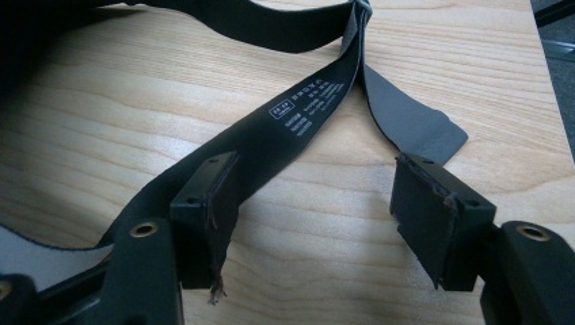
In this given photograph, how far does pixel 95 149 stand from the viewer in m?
0.122

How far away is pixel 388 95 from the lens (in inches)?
5.15

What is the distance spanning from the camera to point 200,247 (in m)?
0.066

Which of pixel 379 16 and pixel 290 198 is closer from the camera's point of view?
pixel 290 198

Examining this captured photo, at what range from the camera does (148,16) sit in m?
0.167

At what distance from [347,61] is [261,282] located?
9.8 cm

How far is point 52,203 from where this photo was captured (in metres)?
0.110

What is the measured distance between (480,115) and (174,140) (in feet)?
0.442

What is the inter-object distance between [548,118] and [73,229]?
0.199m

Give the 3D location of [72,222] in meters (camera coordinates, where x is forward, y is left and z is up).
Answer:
(0.106, 0.078, -0.022)

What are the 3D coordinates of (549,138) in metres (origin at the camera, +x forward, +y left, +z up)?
(0.124, -0.112, 0.010)

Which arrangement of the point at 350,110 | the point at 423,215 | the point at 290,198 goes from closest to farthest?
the point at 423,215 < the point at 290,198 < the point at 350,110

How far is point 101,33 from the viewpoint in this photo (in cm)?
16.0

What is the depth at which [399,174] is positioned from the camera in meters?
0.089

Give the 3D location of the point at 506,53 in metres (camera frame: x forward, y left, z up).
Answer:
(0.151, -0.113, 0.056)

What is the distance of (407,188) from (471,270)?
25mm

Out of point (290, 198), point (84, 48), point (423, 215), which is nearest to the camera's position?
point (423, 215)

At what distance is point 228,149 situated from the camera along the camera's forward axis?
0.328ft

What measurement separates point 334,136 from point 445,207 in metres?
0.064

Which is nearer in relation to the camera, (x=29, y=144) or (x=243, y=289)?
(x=243, y=289)

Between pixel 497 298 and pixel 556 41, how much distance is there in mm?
1422

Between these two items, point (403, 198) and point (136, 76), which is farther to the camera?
point (136, 76)

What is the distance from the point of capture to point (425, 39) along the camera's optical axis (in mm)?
156
